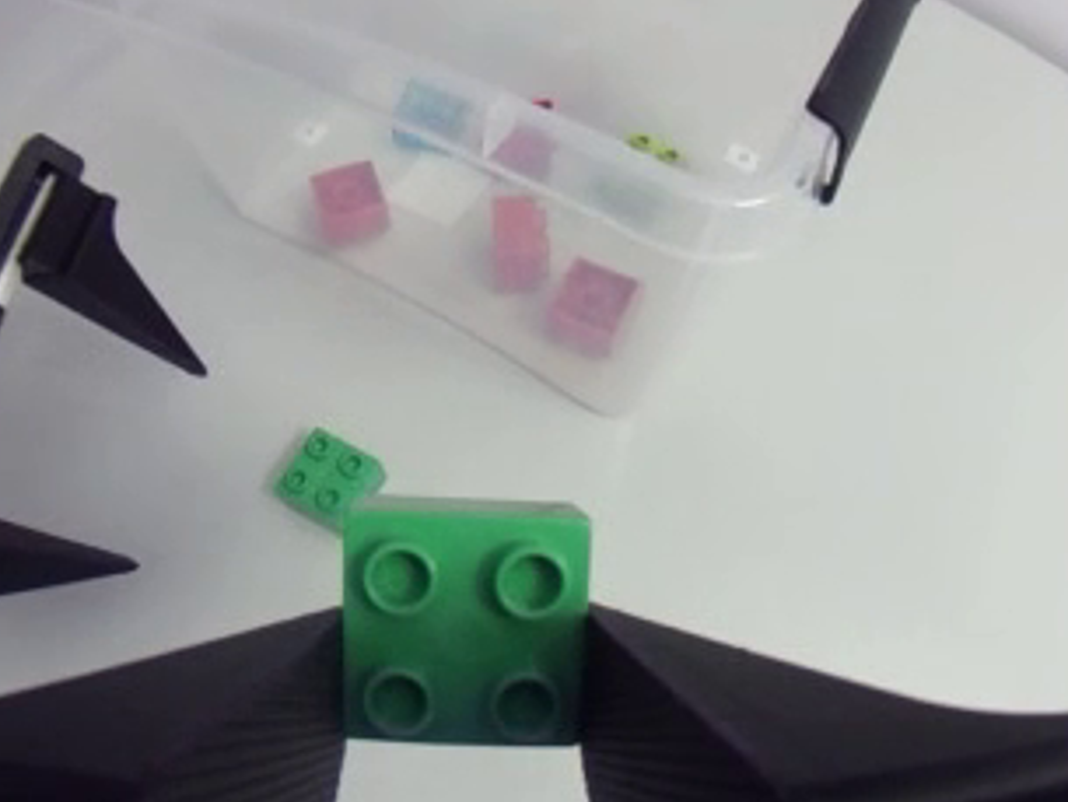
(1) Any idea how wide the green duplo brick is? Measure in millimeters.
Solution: 30 millimetres
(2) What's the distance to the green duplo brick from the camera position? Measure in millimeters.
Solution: 95 millimetres
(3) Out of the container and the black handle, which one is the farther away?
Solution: the container
